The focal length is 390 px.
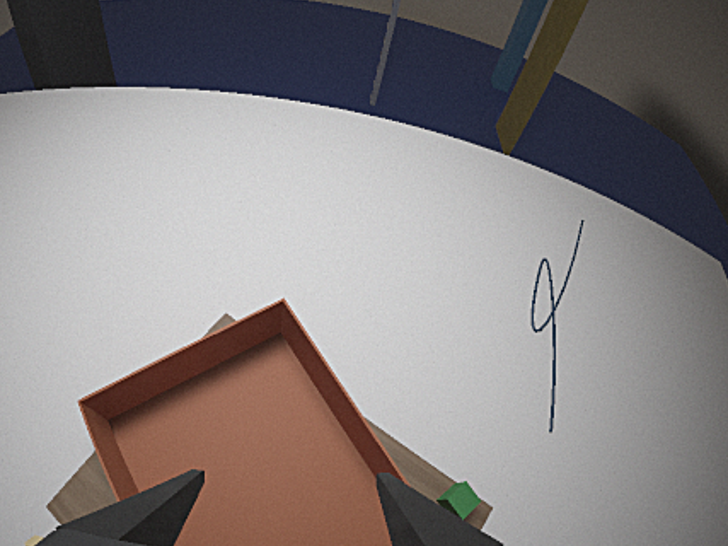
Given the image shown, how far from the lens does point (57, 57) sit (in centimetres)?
75.1

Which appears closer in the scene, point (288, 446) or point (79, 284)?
point (288, 446)

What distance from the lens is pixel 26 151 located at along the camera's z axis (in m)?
0.44

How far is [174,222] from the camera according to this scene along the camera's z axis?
1.370 ft

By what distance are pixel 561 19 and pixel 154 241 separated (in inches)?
92.52

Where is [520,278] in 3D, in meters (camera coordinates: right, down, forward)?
(0.205, 0.004, 0.485)

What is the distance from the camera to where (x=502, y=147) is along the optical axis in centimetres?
244.2

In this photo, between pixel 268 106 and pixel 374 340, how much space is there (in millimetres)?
421

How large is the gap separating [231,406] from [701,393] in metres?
0.71

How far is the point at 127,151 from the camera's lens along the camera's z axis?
0.47 m

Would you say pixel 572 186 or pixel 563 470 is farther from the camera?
pixel 572 186

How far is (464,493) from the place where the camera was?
29.6cm

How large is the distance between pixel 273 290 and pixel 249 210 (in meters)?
0.12

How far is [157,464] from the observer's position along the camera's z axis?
0.884 ft

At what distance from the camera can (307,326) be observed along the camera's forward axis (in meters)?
0.38

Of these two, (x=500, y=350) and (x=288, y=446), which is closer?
(x=288, y=446)

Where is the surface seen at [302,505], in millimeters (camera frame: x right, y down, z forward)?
(-46, 192, 282)
